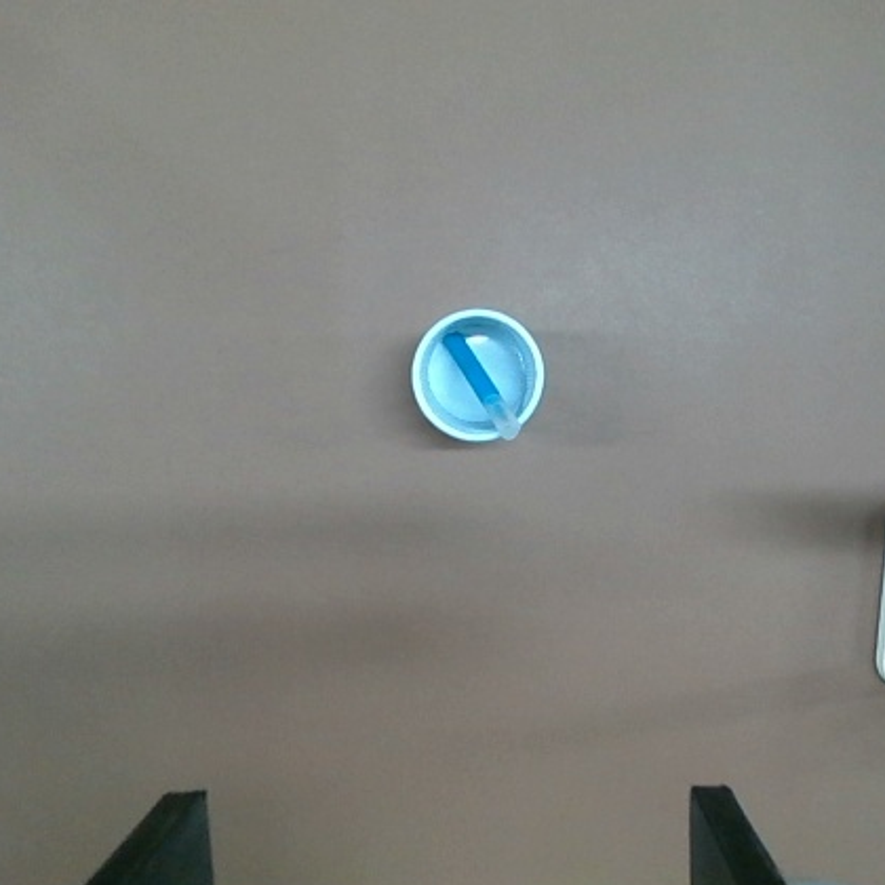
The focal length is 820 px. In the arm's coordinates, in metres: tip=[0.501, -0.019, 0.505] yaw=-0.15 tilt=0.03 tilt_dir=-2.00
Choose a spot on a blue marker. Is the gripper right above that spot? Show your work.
Blue marker: at (506, 422)
Spot straight below the gripper: (489, 493)
Error right in the picture ~ 0.014 m
Error up in the picture ~ 0.062 m
Picture right, in the arm's axes = (cos(yaw), sin(yaw)) = (cos(-0.15), sin(-0.15)) = (0.989, -0.149)
Picture up, in the arm's axes = (-sin(yaw), cos(yaw)) = (0.149, 0.989)
Move = error right * picture right + error up * picture up = 0.014 * (0.989, -0.149) + 0.062 * (0.149, 0.989) = (0.023, 0.059) m
New position = tip + move = (0.501, -0.019) + (0.023, 0.059) = (0.524, 0.040) m
Distance to move = sqrt(0.023**2 + 0.059**2) = 0.063 m
Lined up (within 0.02 m)? 0.063 >= 0.02, so no
